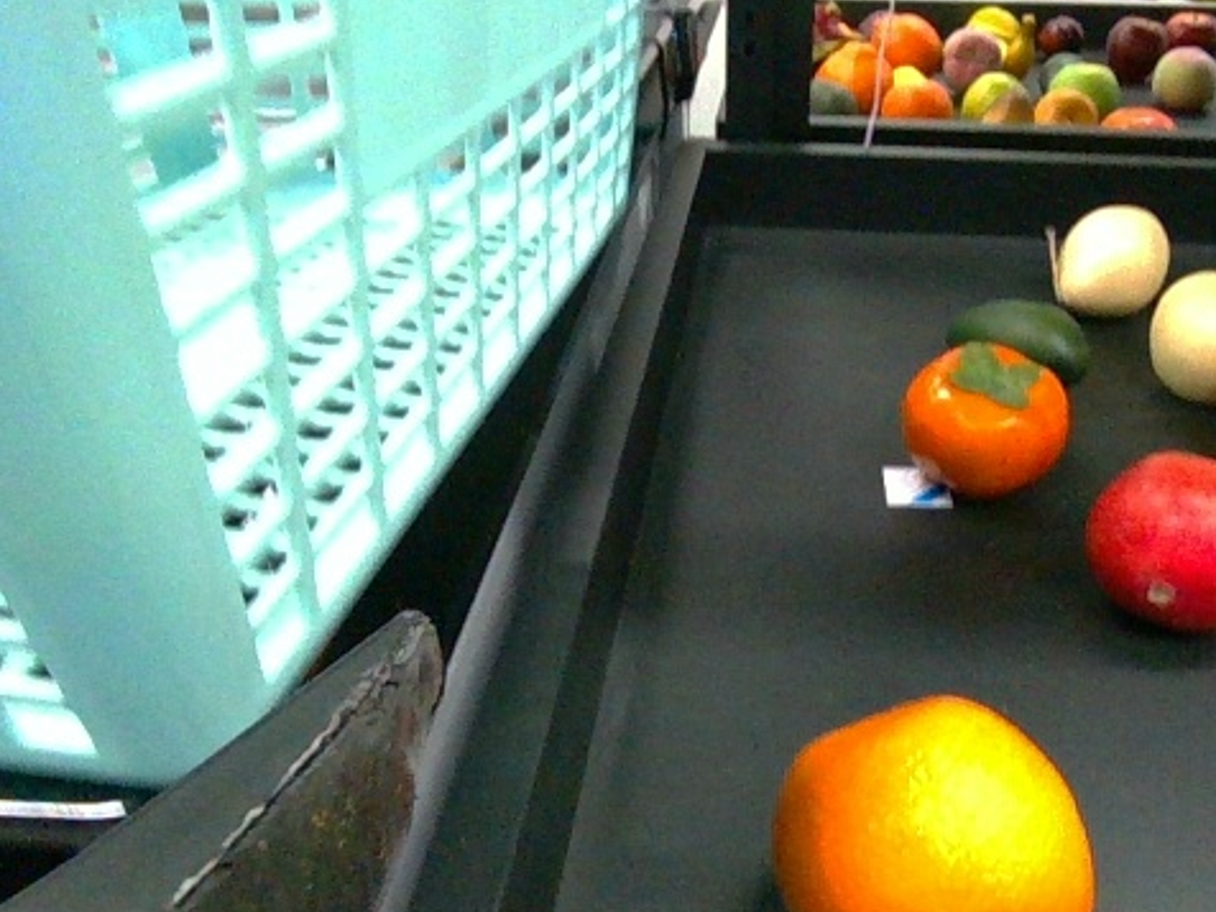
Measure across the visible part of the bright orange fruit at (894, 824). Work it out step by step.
Actual size ≈ 10.0 cm
Endpoints: (776, 819), (1087, 834)
Apparent size = √((1087 − 776)² + (834 − 819)²) = 311 px
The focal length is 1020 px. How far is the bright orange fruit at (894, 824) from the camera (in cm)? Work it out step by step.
Distance = focal length × actual size / apparent size = 1020 × 10.0 / 311 = 32.8 cm
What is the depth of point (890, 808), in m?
0.314
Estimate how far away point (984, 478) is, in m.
0.561
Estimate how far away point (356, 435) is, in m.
0.264
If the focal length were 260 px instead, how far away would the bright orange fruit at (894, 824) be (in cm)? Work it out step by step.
Distance = focal length × actual size / apparent size = 260 × 10.0 / 311 = 8.4 cm
